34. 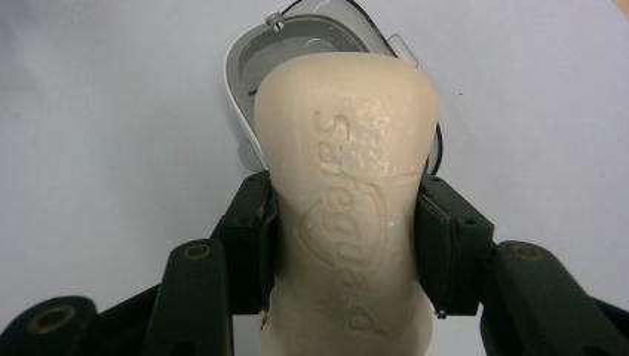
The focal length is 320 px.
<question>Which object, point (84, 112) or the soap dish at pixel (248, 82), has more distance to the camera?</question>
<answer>point (84, 112)</answer>
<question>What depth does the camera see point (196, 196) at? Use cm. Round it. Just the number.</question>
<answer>21</answer>
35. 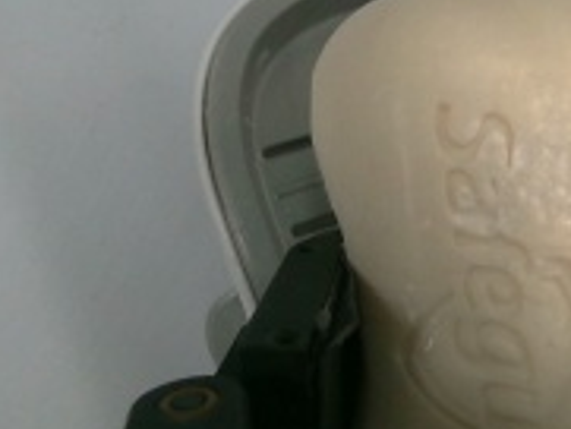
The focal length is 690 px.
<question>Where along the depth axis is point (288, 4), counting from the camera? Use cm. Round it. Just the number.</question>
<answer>13</answer>
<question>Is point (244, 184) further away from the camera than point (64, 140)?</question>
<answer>Nope.</answer>
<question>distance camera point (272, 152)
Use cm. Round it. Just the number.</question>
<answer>12</answer>
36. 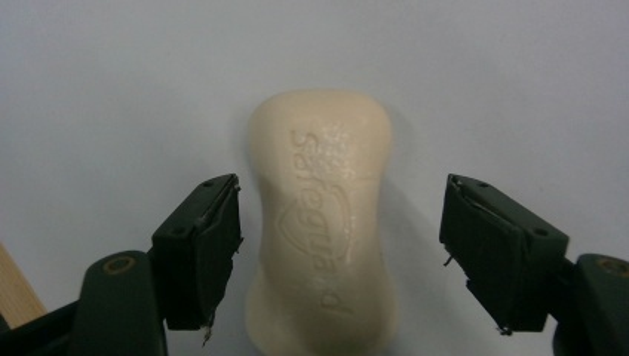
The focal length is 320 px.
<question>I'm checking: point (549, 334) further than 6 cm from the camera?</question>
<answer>Yep.</answer>
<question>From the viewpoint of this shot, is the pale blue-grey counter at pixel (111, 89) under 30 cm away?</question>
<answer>Yep.</answer>
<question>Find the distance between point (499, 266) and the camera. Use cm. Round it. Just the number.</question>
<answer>7</answer>
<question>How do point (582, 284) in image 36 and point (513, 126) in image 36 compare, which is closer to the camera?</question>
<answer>point (582, 284) in image 36</answer>
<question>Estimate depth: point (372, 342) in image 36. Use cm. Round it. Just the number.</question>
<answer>10</answer>
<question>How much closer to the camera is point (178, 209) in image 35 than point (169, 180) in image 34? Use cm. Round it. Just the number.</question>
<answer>3</answer>
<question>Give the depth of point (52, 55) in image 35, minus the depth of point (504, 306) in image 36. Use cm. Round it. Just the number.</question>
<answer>12</answer>
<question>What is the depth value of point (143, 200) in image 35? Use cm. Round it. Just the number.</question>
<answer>19</answer>
